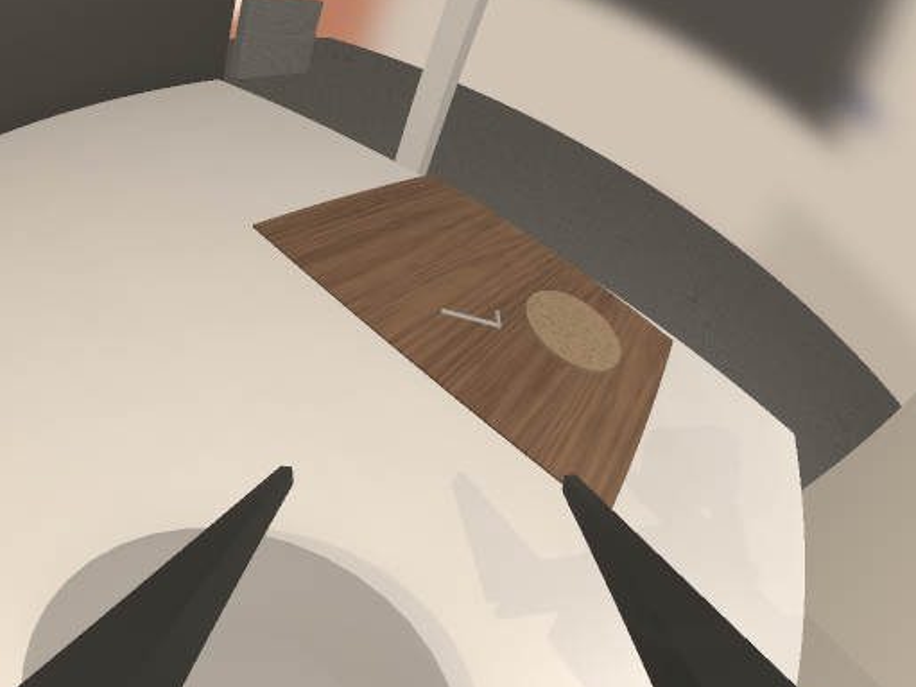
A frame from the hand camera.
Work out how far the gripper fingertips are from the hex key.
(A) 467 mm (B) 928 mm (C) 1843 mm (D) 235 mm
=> D
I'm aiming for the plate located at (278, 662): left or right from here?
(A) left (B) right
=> A
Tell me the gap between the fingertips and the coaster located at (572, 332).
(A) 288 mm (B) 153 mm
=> A
